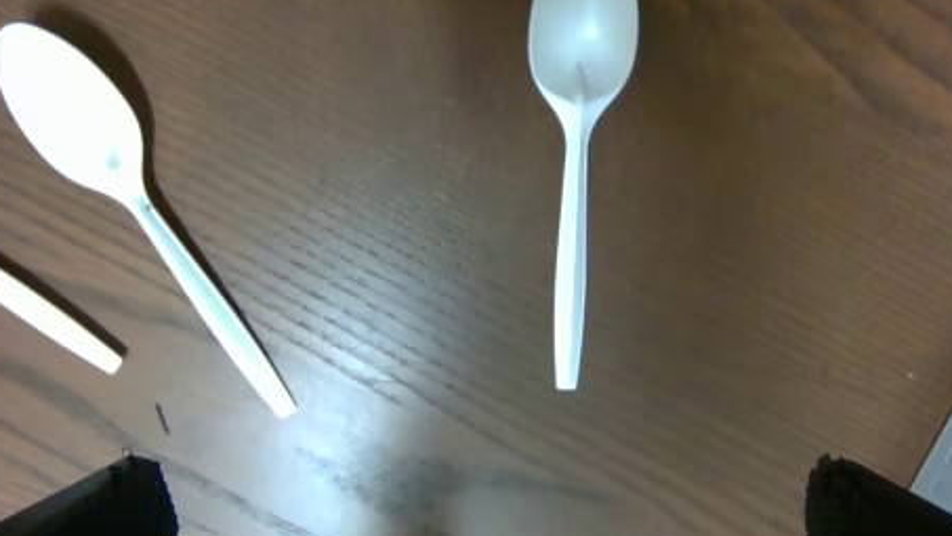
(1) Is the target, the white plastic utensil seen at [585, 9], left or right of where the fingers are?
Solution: right
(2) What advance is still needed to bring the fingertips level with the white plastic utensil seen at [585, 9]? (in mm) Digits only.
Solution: 176
